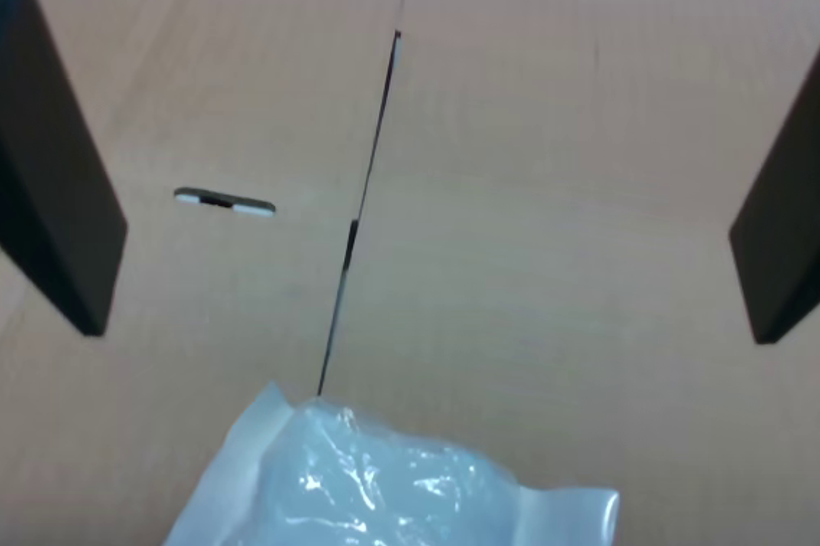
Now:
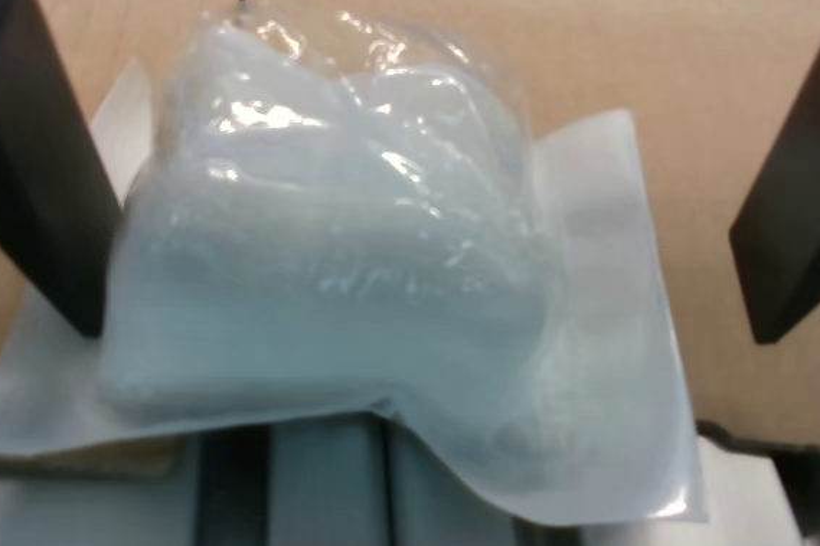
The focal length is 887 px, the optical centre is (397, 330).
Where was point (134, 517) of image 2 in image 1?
out of view
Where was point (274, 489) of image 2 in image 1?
out of view
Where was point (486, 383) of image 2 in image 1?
out of view
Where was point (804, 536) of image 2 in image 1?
out of view
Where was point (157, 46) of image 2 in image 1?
[270, 353]
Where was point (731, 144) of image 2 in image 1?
[702, 459]
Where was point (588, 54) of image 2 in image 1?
[599, 364]
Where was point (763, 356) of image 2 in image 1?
out of view
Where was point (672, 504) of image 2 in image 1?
out of view
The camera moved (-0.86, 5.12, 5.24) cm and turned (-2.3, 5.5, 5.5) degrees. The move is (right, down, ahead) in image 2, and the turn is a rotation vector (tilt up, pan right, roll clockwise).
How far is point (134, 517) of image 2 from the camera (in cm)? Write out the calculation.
Match in image 1: out of view, so can't triangulate
Estimated depth ≈ 10.6 cm
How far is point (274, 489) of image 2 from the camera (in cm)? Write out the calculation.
Match in image 1: out of view, so can't triangulate
Estimated depth ≈ 11.1 cm
